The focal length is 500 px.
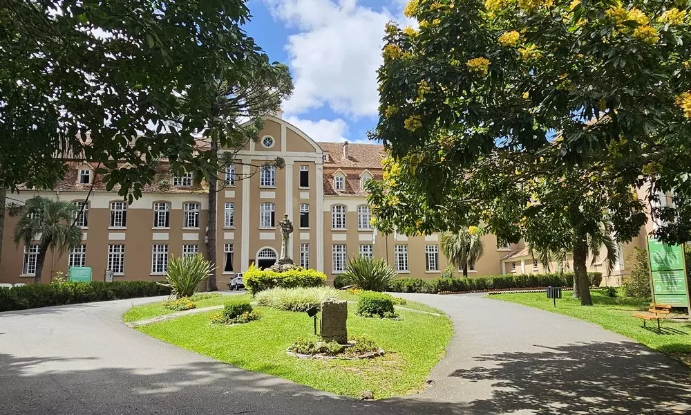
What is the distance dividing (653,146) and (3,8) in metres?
8.55

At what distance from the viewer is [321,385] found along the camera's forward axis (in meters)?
7.34

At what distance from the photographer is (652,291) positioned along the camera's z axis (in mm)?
16828

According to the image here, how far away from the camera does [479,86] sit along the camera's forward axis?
698 centimetres

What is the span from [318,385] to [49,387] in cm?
388

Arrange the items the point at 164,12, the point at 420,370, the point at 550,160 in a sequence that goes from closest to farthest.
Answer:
the point at 164,12 → the point at 550,160 → the point at 420,370

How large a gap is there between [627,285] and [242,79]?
957 inches

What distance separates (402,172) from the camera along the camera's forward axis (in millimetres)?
7344

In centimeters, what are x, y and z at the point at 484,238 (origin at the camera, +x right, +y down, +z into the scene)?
(1168, 265, 4203)

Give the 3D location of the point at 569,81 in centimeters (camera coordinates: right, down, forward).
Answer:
(248, -139, 552)

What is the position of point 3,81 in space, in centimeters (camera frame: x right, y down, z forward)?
(-432, -159, 629)

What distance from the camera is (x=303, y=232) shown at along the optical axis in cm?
3812

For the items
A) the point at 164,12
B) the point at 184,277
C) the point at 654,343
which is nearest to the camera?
the point at 164,12

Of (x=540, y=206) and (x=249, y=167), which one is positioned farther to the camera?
(x=249, y=167)

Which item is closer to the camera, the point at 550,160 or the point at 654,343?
the point at 550,160

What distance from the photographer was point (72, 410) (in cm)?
609

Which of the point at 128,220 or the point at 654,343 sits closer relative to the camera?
the point at 654,343

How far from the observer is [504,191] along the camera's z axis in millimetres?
9727

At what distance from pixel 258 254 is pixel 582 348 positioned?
28.8 metres

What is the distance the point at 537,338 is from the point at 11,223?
36033mm

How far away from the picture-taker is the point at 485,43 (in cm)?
588

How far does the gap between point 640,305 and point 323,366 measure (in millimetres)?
17367

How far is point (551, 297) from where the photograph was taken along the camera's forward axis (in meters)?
21.5
